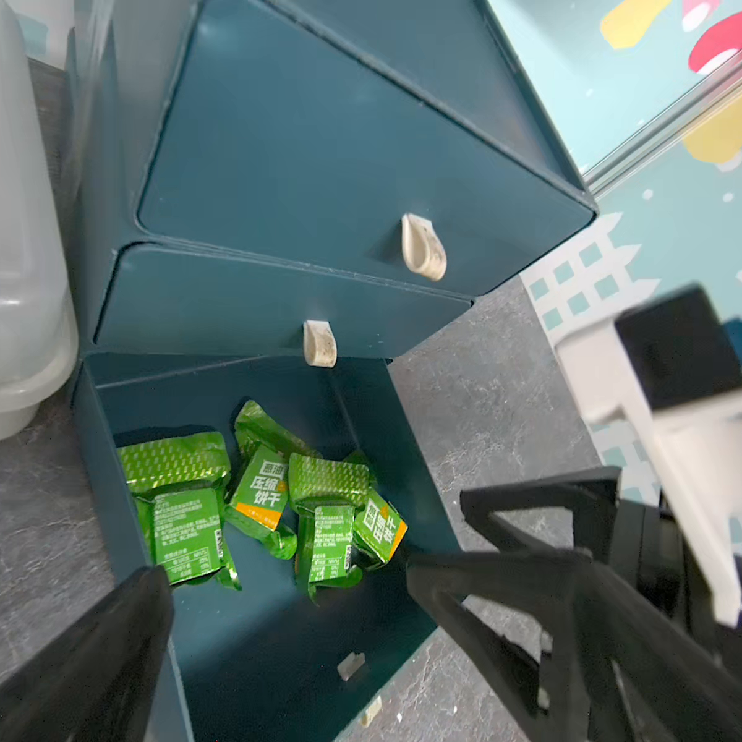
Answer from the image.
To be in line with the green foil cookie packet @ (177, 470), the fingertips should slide 0.106 m to the left.
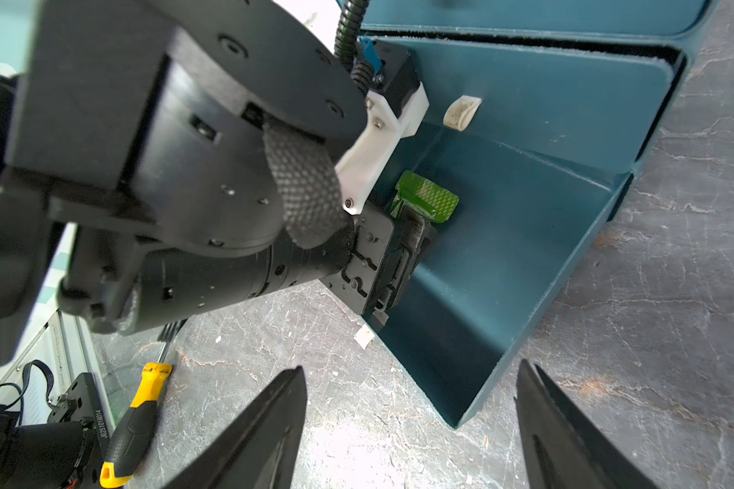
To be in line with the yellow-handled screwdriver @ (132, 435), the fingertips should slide 0.294 m to the left.
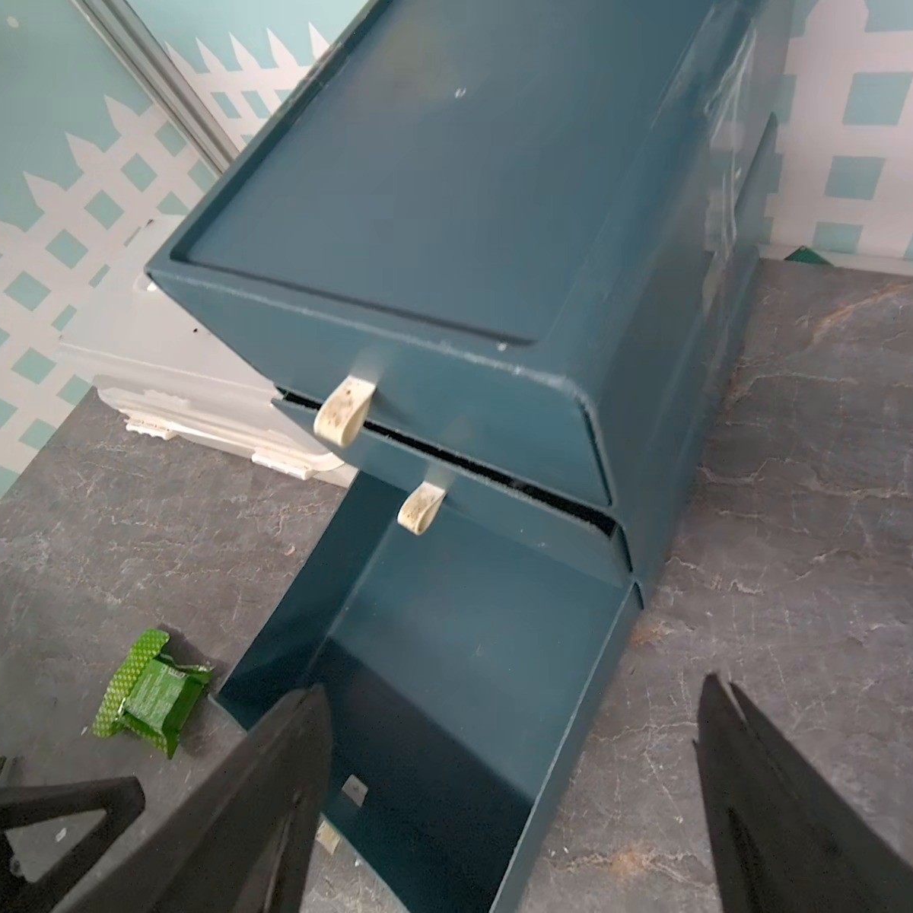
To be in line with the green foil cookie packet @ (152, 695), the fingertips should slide 0.248 m to the left.
